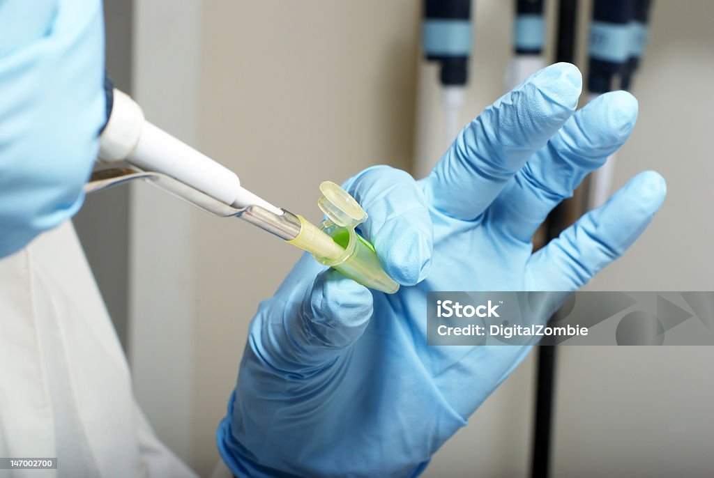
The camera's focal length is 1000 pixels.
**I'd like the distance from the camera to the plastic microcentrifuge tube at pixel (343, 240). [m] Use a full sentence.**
The distance from the camera to the plastic microcentrifuge tube at pixel (343, 240) is 0.306 m.

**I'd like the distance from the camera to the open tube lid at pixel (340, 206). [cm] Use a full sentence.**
The open tube lid at pixel (340, 206) sits 29.2 cm from the camera.

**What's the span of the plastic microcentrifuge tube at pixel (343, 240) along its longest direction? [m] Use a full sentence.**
End to end, the plastic microcentrifuge tube at pixel (343, 240) spans about 0.038 m.

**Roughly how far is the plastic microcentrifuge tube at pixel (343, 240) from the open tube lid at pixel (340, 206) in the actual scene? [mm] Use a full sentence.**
The straight-line distance between the plastic microcentrifuge tube at pixel (343, 240) and the open tube lid at pixel (340, 206) is 18 mm.

